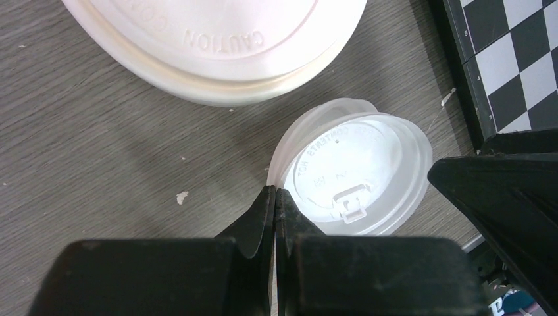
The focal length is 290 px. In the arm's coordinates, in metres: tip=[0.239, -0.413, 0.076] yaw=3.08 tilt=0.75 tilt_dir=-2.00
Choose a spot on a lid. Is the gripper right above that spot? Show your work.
Lid: pixel (349, 169)
Going straight down, the gripper lands at: (249, 171)
Offset right in the picture ≈ 0.044 m
Offset up in the picture ≈ 0.011 m
Picture right, in the arm's axes = (cos(yaw), sin(yaw)) = (cos(3.08), sin(3.08)) = (-0.998, 0.062)
Picture up, in the arm's axes = (-sin(yaw), cos(yaw)) = (-0.062, -0.998)
Move = offset right × picture right + offset up × picture up = 0.044 × (-0.998, 0.062) + 0.011 × (-0.062, -0.998) = (-0.045, -0.008) m
Target = tip + move = (0.239, -0.413) + (-0.045, -0.008) = (0.194, -0.421) m
Length of the move = √((-0.045)² + (-0.008)²) = 0.046 m
Lined up (within 0.02 m)? 0.046 ≥ 0.02, so no
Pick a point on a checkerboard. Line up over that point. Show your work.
Checkerboard: pixel (505, 29)
Going straight down, the gripper lands at: (249, 171)
Offset right in the picture ≈ 0.196 m
Offset up in the picture ≈ 0.103 m
Picture right, in the arm's axes = (cos(yaw), sin(yaw)) = (cos(3.08), sin(3.08)) = (-0.998, 0.062)
Picture up, in the arm's axes = (-sin(yaw), cos(yaw)) = (-0.062, -0.998)
Move = offset right × picture right + offset up × picture up = 0.196 × (-0.998, 0.062) + 0.103 × (-0.062, -0.998) = (-0.202, -0.091) m
Target = tip + move = (0.239, -0.413) + (-0.202, -0.091) = (0.037, -0.504) m
Length of the move = √((-0.202)² + (-0.091)²) = 0.222 m
Lined up to begin with (within 0.02 m)? 0.222 ≥ 0.02, so no
